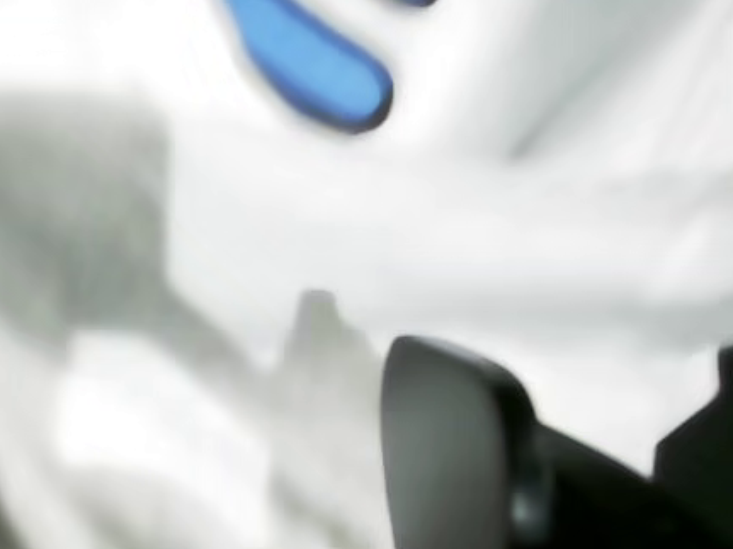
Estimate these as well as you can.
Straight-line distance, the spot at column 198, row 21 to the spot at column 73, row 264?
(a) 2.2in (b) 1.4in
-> a
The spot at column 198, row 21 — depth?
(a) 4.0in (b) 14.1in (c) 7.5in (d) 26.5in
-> c
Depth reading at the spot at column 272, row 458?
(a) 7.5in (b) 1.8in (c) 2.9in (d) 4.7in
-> a
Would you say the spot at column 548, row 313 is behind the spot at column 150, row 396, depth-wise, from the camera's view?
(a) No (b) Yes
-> b
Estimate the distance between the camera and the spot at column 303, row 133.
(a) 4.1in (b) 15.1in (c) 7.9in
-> c
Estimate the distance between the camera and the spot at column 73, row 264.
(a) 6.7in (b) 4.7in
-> a
